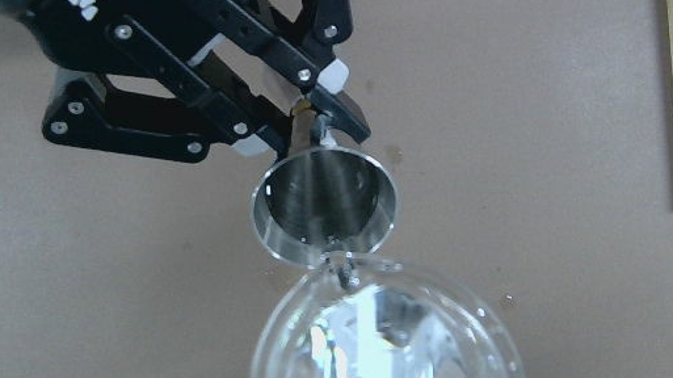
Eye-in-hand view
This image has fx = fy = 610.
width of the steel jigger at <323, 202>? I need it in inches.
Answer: around 1.8 in
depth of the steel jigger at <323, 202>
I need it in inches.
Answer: around 8.3 in
